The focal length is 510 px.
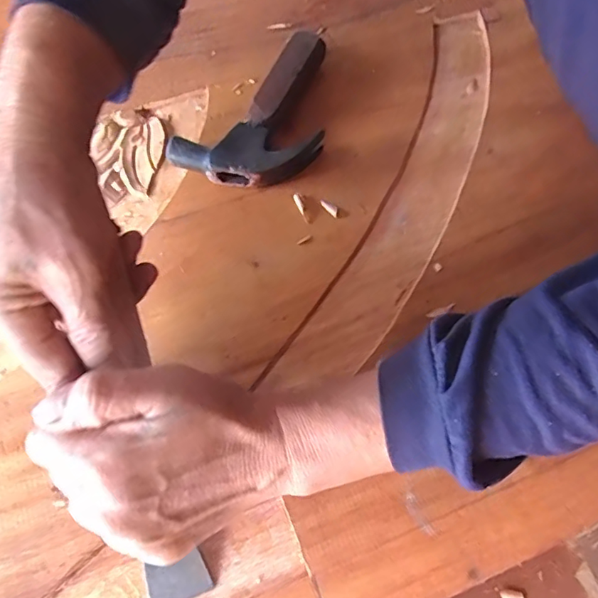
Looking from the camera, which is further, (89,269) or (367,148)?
(367,148)

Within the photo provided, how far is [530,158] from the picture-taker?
40.3 cm

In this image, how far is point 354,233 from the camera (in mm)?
379

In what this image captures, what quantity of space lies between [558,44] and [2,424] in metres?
0.452

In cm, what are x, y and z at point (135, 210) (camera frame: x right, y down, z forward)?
(-12.2, -6.6, 38.4)

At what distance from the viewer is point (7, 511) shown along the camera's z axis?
30.3 centimetres

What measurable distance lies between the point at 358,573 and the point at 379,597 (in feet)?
0.056

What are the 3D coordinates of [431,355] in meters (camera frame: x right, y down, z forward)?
(0.075, 0.032, 0.284)

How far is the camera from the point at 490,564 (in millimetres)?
298

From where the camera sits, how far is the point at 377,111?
0.423m

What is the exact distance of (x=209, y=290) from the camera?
0.357m

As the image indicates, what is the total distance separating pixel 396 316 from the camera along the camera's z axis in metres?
0.355

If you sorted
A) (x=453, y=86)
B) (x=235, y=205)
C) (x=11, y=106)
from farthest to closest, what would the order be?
(x=453, y=86) > (x=235, y=205) > (x=11, y=106)

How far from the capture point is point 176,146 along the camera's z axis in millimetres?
377

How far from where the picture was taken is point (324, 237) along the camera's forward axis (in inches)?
14.79

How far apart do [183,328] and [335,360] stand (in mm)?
105

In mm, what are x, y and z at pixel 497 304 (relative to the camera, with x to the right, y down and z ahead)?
(123, 4, 312)

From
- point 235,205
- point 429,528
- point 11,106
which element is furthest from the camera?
point 235,205

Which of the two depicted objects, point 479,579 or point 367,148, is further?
point 367,148

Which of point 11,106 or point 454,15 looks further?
point 454,15

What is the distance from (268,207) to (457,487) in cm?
23.4

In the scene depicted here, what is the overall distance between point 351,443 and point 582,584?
0.622ft

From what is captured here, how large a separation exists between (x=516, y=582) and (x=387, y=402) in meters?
0.162
